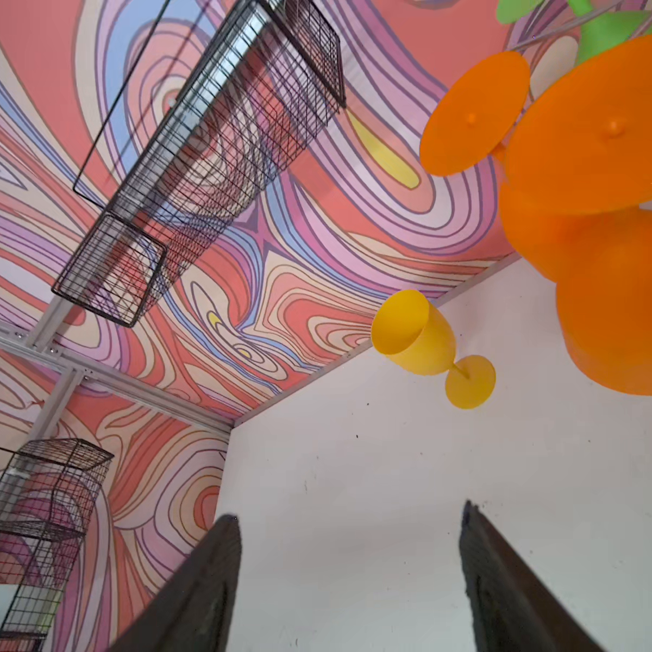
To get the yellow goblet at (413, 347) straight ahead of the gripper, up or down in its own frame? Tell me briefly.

Move the gripper down.

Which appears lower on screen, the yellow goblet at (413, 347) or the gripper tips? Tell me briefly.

In the photo, the gripper tips appear lower than the yellow goblet at (413, 347).

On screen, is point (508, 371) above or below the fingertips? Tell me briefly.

Point (508, 371) appears above the fingertips in the frame.

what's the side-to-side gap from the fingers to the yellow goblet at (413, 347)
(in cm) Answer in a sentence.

The left-right offset of the yellow goblet at (413, 347) with respect to the end effector is 8.0 centimetres to the right.

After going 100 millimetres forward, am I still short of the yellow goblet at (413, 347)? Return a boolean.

True

